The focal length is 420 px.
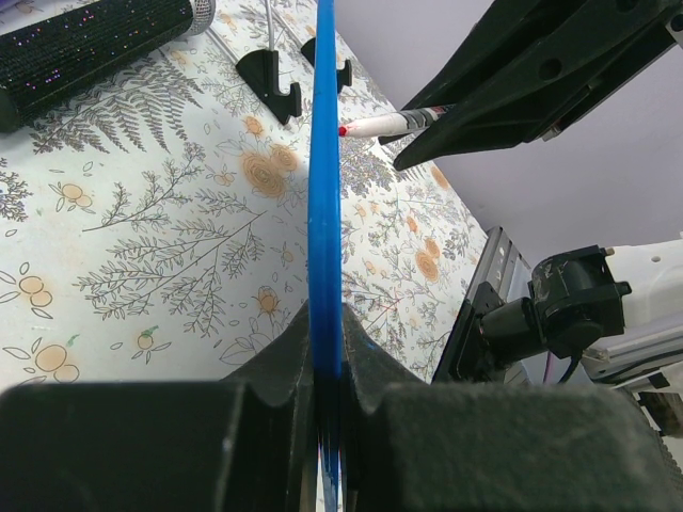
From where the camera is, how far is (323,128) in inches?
3.46

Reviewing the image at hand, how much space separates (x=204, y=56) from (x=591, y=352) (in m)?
0.748

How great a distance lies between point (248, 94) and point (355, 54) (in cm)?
36.3

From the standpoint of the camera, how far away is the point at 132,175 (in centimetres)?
26.3

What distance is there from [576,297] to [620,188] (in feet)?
1.080

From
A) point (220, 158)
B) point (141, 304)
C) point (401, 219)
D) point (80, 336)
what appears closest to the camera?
point (80, 336)

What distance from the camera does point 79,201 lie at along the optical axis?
0.231 m

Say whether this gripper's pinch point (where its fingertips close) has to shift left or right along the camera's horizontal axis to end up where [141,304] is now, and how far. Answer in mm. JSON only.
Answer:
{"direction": "left", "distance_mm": 103}

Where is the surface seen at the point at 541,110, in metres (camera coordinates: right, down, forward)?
(0.106, -0.076, 0.211)

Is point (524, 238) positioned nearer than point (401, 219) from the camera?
No

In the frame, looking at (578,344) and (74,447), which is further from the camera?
(578,344)

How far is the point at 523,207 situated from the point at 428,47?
0.293m

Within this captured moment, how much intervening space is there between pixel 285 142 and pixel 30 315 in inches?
10.51

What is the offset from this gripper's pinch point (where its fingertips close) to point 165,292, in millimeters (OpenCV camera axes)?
(-95, 1, 92)

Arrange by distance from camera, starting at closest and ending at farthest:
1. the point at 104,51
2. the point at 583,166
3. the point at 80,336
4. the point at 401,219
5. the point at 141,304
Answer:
the point at 80,336 < the point at 141,304 < the point at 104,51 < the point at 401,219 < the point at 583,166

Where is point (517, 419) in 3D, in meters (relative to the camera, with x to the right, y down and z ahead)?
(0.014, 0.012, 0.031)

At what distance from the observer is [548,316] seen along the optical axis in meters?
0.396

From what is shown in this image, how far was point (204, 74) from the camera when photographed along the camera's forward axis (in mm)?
362

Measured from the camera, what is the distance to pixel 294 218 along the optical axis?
1.162ft

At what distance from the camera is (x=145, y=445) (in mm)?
30

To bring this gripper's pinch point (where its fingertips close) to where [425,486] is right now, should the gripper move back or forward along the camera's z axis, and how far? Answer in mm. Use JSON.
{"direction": "back", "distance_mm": 117}

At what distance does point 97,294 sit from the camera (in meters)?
0.214

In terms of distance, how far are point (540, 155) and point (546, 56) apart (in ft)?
1.686

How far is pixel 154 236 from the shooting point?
0.829 feet

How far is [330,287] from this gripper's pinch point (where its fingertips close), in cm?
6.9

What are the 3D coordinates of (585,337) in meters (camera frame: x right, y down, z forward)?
(0.238, 0.073, 0.392)
